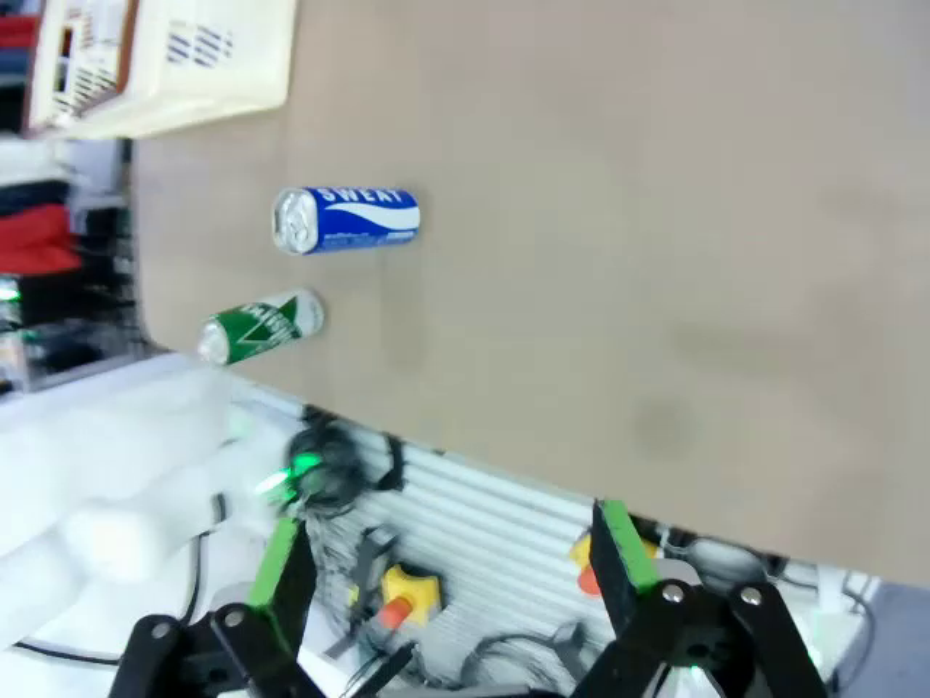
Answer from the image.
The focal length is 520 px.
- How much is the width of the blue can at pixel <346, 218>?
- Approximately 2.0 in
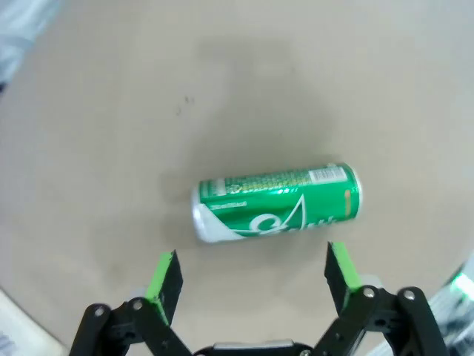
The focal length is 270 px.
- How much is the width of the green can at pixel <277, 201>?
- Approximately 1.8 in
